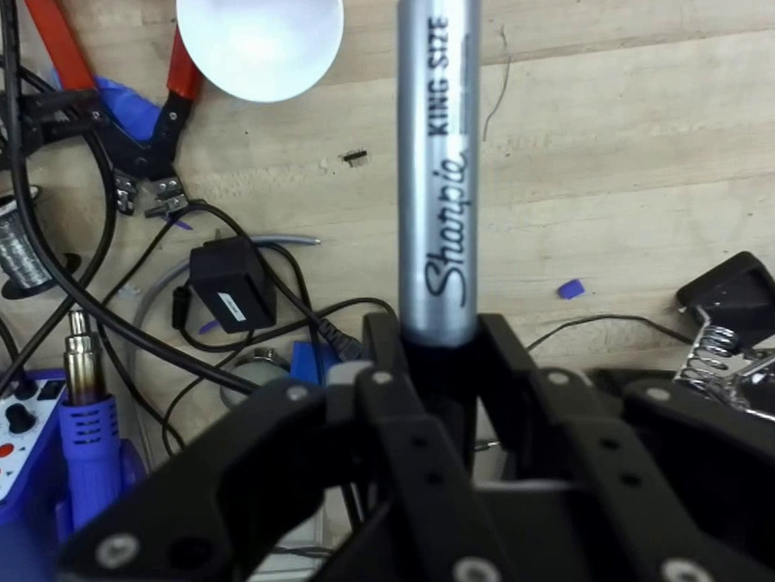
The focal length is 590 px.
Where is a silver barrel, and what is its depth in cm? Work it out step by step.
Position in the image: (438, 177)
Opposite edges: (398, 175), (477, 175)
Size in the image = 477 - 398 = 79 px
Physical size ≈ 1.9 cm
Distance = focal length * physical size / size in the image = 590 * 1.9 / 79 = 14.2 cm
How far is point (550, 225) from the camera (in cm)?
40.4
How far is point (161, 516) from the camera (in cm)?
8.7
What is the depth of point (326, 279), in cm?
43.1
